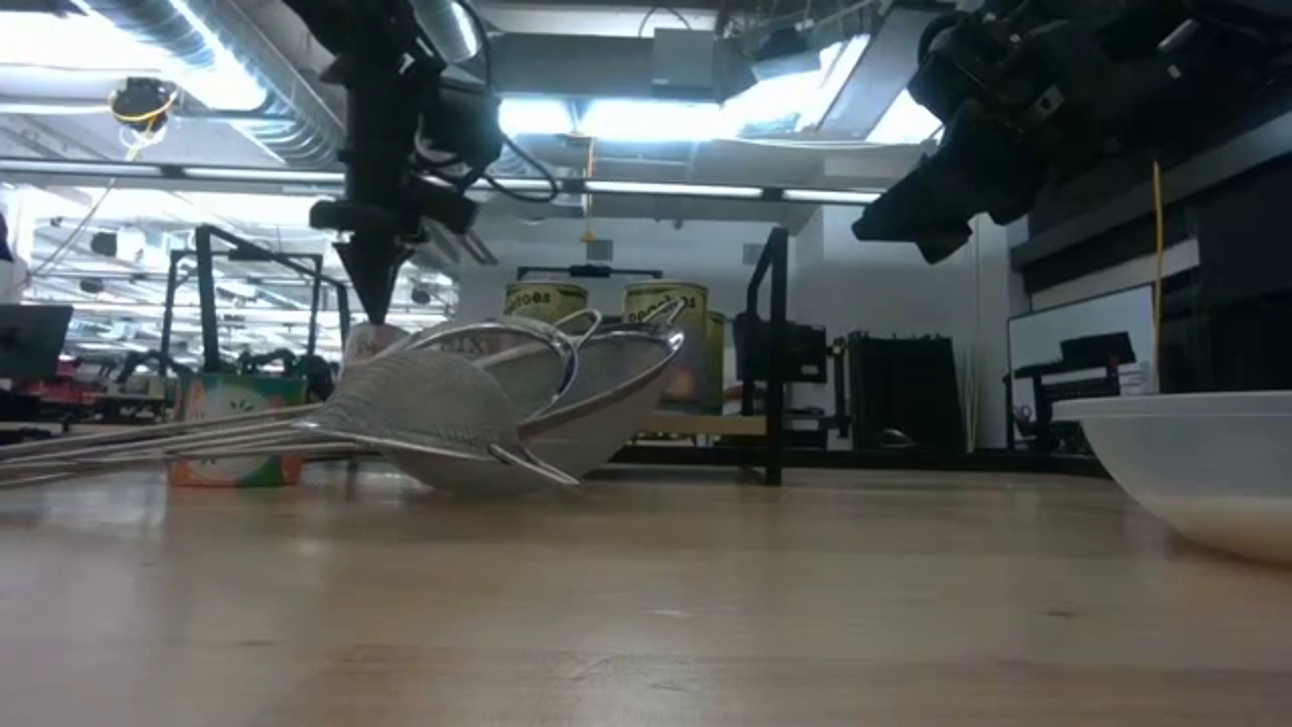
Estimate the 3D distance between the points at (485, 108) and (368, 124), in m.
0.11
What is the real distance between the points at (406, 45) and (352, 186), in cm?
12.6
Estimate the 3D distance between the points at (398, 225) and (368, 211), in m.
0.03
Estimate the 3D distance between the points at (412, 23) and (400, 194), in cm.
14.4
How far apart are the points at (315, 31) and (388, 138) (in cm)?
11.2
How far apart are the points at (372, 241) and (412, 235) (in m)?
0.12
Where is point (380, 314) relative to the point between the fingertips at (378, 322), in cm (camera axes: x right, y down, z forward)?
0.5, -0.7, -0.7
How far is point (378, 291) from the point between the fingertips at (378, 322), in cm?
3.0
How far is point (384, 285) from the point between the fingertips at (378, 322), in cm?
3.7
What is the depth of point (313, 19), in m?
0.54
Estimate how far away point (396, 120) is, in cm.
55.3
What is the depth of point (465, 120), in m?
0.59
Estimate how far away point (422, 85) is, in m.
0.59
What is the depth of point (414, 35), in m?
0.55
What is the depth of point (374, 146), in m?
0.55
